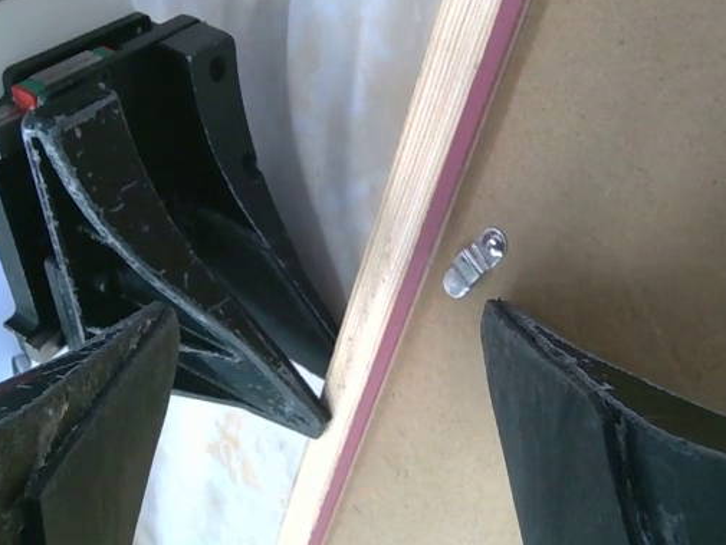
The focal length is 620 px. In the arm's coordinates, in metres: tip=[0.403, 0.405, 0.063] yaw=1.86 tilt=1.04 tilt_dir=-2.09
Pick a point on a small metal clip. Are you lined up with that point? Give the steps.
Small metal clip: pixel (479, 258)
Spot straight below the gripper: (405, 292)
Gap right in the image ~ 0.017 m
Gap up in the image ~ 0.012 m
Image right, in the arm's axes = (cos(yaw), sin(yaw)) = (cos(1.86), sin(1.86)) = (-0.285, 0.958)
Image up, in the arm's axes = (-sin(yaw), cos(yaw)) = (-0.958, -0.285)
Move = gap right * image right + gap up * image up = 0.017 * (-0.285, 0.958) + 0.012 * (-0.958, -0.285) = (-0.016, 0.013) m
Target = tip + move = (0.403, 0.405) + (-0.016, 0.013) = (0.387, 0.418) m
Length of the move = sqrt((-0.016)**2 + 0.013**2) = 0.021 m
Lined up (within 0.02 m)? 0.021 >= 0.02, so no
